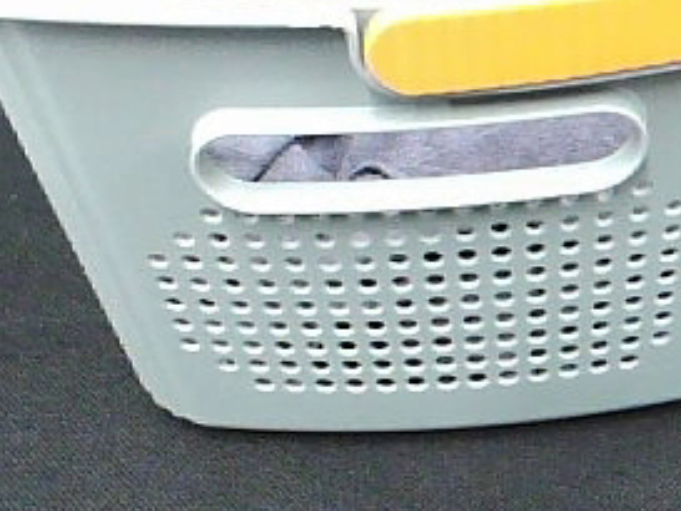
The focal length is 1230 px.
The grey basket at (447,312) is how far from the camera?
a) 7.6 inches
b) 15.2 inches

b) 15.2 inches

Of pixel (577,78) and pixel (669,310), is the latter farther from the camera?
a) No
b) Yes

b) Yes

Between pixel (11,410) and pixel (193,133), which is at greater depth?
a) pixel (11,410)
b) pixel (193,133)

a) pixel (11,410)

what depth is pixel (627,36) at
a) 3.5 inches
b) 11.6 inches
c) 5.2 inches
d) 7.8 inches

b) 11.6 inches

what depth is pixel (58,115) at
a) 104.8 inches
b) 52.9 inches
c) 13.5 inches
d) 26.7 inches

c) 13.5 inches

